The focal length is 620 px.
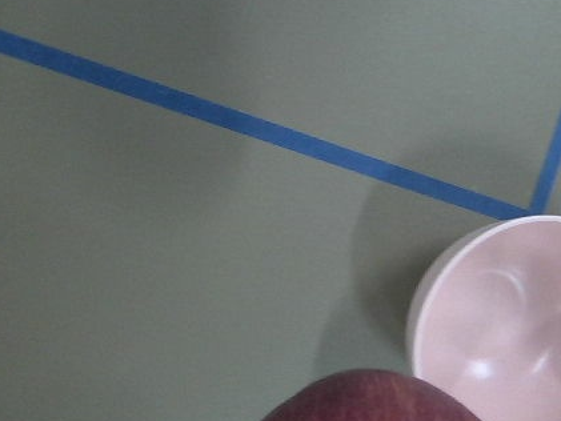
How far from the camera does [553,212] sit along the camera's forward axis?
34.2 cm

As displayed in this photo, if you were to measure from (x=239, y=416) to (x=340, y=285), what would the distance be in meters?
0.087

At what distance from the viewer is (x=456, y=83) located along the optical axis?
1.066 ft

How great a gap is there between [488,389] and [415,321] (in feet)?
0.279

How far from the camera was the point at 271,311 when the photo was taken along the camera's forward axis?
325 mm

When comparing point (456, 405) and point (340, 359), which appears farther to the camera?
point (340, 359)

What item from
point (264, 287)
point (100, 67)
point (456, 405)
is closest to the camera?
point (456, 405)

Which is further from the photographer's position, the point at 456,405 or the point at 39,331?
the point at 39,331

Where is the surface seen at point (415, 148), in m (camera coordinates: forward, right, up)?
(0.326, 0.072, 0.033)

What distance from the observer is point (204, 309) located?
321 mm

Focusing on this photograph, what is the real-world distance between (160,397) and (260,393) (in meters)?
0.051

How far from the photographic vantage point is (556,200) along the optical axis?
0.341 metres

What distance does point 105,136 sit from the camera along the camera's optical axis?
306 mm

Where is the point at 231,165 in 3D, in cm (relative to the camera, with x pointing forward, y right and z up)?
(31.5, -2.5, 2.3)

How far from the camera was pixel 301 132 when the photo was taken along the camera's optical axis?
12.46 inches

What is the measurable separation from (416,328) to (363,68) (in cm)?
13.4

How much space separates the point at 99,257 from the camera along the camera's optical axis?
312mm

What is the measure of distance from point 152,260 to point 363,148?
0.122 m

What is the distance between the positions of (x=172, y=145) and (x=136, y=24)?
6.0 cm

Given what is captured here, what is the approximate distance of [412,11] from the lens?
1.041 feet

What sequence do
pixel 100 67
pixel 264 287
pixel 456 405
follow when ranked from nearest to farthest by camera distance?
pixel 456 405 → pixel 100 67 → pixel 264 287

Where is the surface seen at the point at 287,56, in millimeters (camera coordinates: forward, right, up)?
(313, 4, 77)
